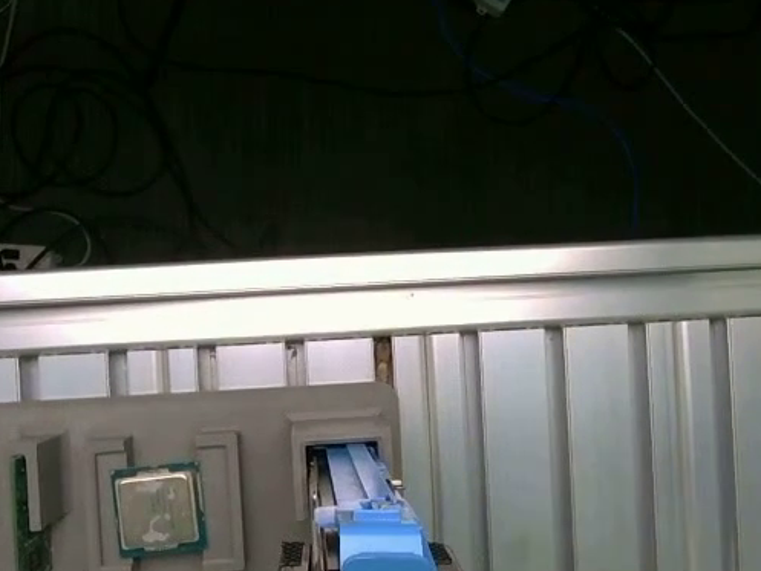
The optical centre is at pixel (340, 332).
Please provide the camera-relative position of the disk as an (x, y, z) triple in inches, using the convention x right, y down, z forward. (0.4, 1.8, 4.8)
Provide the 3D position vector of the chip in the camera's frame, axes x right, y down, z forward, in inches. (-3.0, 2.9, 9.8)
